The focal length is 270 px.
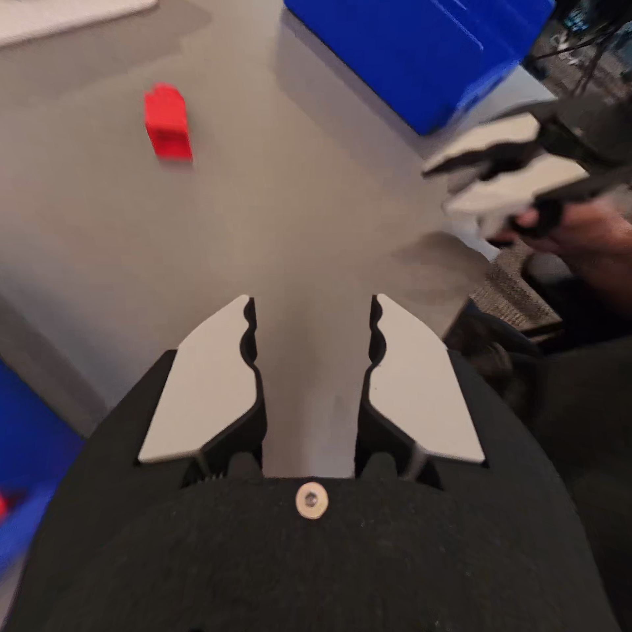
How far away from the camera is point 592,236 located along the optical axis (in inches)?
9.60

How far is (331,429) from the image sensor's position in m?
0.215

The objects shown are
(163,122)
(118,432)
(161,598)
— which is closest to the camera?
(161,598)

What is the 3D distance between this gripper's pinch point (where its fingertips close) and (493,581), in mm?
118

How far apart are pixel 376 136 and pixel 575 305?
343mm

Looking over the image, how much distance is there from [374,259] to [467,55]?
219 millimetres

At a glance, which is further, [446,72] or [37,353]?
[446,72]

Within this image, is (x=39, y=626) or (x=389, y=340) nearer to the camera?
(x=39, y=626)

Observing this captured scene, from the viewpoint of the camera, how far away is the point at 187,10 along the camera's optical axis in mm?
312

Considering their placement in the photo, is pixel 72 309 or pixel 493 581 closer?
pixel 493 581

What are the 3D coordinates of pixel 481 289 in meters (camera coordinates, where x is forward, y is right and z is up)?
(1.247, 0.780, 0.126)

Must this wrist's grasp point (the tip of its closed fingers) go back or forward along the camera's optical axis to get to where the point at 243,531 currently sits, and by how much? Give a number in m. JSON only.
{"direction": "back", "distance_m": 0.098}

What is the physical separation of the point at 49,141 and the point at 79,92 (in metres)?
0.063

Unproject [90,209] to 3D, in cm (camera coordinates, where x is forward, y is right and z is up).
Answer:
(21.8, -18.5, 8.8)

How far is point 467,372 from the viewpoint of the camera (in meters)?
0.081

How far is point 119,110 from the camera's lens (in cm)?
25.2

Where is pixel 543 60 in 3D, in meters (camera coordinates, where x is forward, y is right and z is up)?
(2.068, 1.773, 1.993)

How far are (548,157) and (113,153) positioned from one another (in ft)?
1.161

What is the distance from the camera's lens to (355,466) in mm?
212

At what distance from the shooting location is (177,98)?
23.4 cm

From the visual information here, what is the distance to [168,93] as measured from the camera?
0.238 meters

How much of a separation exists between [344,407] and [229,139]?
28.7cm

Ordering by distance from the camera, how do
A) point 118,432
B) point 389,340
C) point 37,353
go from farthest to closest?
point 37,353
point 389,340
point 118,432

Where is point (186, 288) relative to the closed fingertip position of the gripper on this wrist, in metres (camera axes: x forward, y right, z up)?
(0.076, -0.106, 0.013)

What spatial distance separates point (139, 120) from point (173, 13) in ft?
0.556

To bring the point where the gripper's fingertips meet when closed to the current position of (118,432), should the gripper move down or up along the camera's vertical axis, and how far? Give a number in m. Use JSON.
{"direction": "down", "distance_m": 0.038}

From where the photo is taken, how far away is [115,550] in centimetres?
4.3
